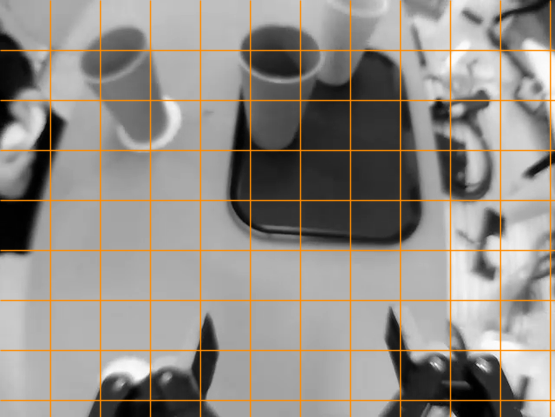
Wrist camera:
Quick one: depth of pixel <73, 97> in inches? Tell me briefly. Roughly 53.2 inches from the viewpoint.
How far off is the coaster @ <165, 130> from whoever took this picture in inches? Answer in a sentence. The camera is 16.7 inches from the coaster @ <165, 130>.
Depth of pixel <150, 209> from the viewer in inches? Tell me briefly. 15.6 inches or so.
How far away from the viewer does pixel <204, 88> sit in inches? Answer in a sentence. Its depth is about 17.9 inches.
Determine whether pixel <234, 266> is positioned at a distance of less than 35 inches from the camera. Yes
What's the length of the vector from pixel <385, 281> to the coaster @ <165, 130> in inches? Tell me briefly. About 14.4 inches.
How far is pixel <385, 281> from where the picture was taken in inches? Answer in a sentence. It's about 15.2 inches away.
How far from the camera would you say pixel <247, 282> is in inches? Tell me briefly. About 14.9 inches from the camera.
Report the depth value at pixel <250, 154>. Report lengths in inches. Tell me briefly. Close to 16.7 inches.
